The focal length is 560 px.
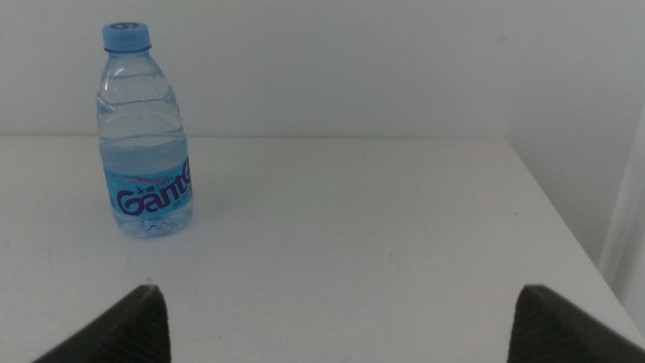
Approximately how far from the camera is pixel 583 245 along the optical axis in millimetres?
717

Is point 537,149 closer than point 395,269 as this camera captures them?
No

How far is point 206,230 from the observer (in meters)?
0.468

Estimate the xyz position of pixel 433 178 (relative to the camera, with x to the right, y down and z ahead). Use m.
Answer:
(0.110, -0.003, 0.565)

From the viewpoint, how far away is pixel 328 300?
1.286 feet

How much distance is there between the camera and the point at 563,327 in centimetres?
9.8

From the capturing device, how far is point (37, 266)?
416 mm

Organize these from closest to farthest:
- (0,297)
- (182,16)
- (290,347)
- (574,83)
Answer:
(290,347) < (0,297) < (182,16) < (574,83)

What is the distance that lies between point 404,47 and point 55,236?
385 millimetres

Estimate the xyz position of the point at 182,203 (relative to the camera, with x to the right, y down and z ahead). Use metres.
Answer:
(-0.115, 0.018, 0.455)

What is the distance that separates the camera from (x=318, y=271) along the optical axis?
0.422 meters

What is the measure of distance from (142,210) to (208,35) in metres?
0.233

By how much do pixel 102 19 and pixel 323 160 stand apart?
27.3cm

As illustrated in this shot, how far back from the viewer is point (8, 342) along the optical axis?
34.6cm

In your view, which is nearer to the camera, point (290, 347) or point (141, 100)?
point (290, 347)

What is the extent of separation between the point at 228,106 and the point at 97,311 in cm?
30.9

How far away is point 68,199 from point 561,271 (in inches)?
16.58

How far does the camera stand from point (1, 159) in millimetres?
582

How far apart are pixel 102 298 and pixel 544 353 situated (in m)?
0.344

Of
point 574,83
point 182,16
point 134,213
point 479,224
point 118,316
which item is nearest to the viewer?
point 118,316

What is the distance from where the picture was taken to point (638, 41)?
0.596m

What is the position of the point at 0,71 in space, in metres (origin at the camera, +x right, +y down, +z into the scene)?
(-0.351, -0.120, 0.603)

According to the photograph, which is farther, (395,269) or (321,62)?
(321,62)
